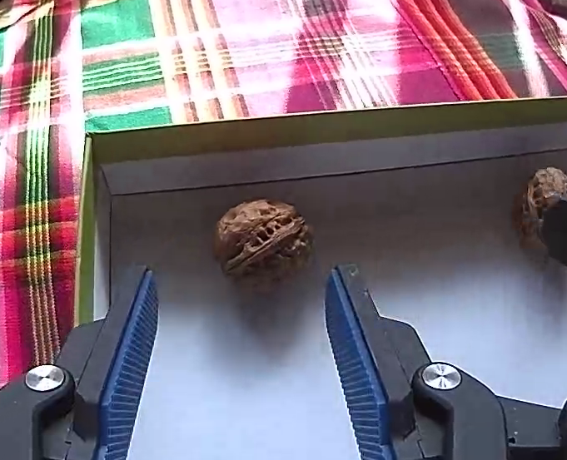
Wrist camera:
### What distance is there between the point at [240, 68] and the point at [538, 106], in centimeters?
12.4 cm

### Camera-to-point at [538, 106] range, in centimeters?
17.4 cm

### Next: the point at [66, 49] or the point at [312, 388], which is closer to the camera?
The point at [312, 388]

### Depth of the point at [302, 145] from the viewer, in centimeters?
16.9 cm

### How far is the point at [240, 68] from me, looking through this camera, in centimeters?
21.1 cm

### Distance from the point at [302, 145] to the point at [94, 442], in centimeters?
12.0 cm

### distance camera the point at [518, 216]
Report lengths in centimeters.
17.9 cm

